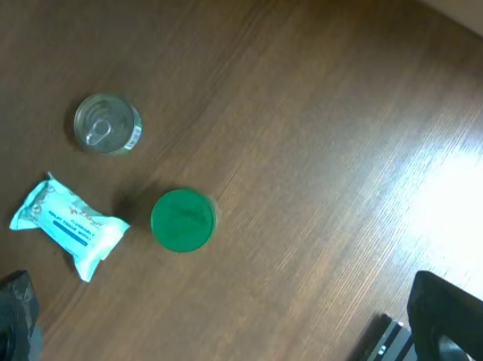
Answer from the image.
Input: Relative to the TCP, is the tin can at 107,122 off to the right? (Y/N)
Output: N.
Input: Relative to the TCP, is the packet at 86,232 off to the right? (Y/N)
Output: N.
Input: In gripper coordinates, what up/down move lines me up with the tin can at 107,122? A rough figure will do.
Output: Down by 8 centimetres.
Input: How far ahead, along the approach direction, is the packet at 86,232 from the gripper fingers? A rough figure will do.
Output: Approximately 28 centimetres.
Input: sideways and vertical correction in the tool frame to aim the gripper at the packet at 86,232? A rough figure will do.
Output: Left by 16 centimetres and down by 19 centimetres.
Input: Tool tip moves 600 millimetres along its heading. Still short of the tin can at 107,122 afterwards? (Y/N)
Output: N.
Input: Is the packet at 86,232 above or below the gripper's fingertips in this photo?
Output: Above.
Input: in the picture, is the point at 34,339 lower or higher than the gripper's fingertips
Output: Lower.
